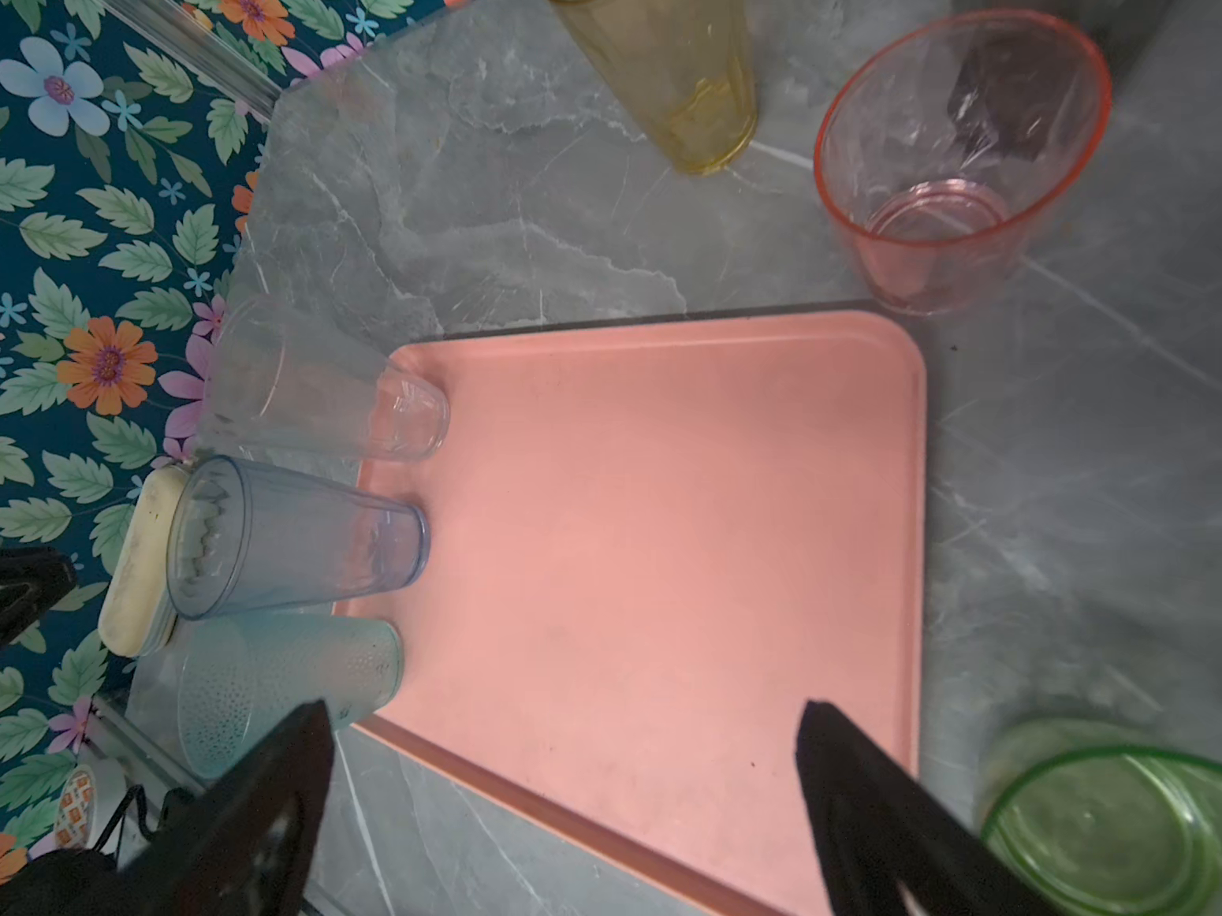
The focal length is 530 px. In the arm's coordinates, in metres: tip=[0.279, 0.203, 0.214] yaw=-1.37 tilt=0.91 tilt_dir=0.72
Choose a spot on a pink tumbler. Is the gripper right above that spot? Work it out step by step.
Pink tumbler: at (957, 158)
Spot straight below the gripper: (776, 654)
Error right in the picture: about 0.108 m
Error up in the picture: about 0.214 m
Picture right, in the arm's axes = (cos(yaw), sin(yaw)) = (cos(-1.37), sin(-1.37)) = (0.199, -0.980)
Picture up, in the arm's axes = (-sin(yaw), cos(yaw)) = (0.980, 0.199)
Move = error right * picture right + error up * picture up = 0.108 * (0.199, -0.980) + 0.214 * (0.980, 0.199) = (0.231, -0.063) m
New position = tip + move = (0.279, 0.203) + (0.231, -0.063) = (0.510, 0.140) m
Distance to move = sqrt(0.231^2 + (-0.063)^2) = 0.239 m
Lined up (within 0.02 m)? 0.239 >= 0.02, so no
